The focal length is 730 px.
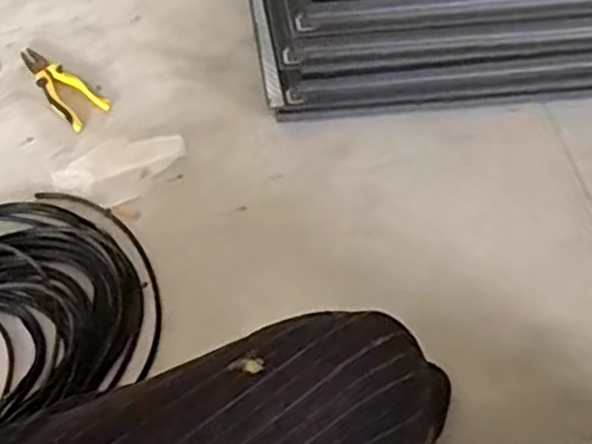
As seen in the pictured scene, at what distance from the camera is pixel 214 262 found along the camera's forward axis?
1.056 meters

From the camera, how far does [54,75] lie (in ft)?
3.749

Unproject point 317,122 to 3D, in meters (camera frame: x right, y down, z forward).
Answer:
(0.030, -0.158, 1.173)

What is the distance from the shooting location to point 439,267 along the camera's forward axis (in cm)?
106.9

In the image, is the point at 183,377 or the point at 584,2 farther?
the point at 584,2

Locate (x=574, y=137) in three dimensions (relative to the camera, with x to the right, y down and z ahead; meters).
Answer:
(0.420, -0.132, 1.211)

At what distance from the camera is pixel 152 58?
1219 millimetres

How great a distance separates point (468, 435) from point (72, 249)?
583 millimetres

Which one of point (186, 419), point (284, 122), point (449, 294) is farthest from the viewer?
point (284, 122)

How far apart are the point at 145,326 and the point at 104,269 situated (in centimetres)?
10.0

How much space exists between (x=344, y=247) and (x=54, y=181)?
43.9 centimetres

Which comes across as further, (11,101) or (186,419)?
(11,101)

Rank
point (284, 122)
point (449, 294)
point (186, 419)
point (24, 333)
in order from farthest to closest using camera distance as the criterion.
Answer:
point (284, 122), point (449, 294), point (24, 333), point (186, 419)

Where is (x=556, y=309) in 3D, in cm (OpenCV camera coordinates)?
(33.9, 11.6, 105.1)

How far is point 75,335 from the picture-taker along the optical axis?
957 millimetres

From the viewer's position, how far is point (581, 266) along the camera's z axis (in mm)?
1082

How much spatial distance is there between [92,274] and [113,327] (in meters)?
0.084

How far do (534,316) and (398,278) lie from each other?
0.179 metres

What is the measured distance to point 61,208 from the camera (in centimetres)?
104.4

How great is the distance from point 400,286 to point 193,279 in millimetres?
288

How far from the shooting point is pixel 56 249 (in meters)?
1.013

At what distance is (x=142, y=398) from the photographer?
45.3 centimetres
